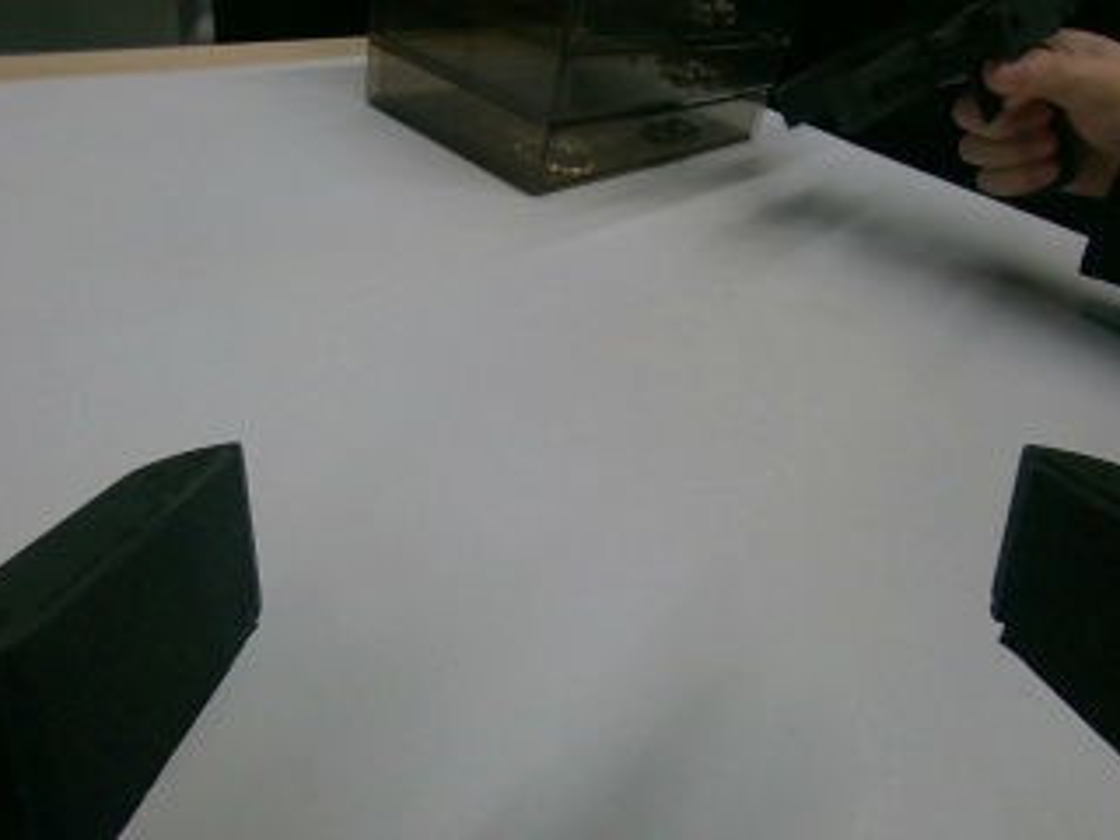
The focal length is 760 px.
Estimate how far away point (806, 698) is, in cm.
18.7
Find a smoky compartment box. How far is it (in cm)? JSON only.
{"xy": [547, 155], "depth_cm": 36.4}
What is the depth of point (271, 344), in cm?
24.7
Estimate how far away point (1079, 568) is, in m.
0.08
